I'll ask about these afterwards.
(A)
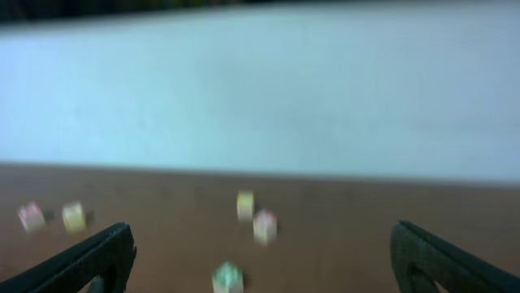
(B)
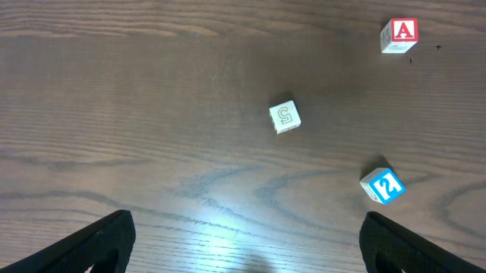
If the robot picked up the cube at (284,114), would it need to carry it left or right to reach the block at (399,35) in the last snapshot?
right
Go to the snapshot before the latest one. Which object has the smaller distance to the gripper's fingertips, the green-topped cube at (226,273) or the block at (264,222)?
green-topped cube
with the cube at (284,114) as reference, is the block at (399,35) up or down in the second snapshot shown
up
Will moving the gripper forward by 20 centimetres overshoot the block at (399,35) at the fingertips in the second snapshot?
No.
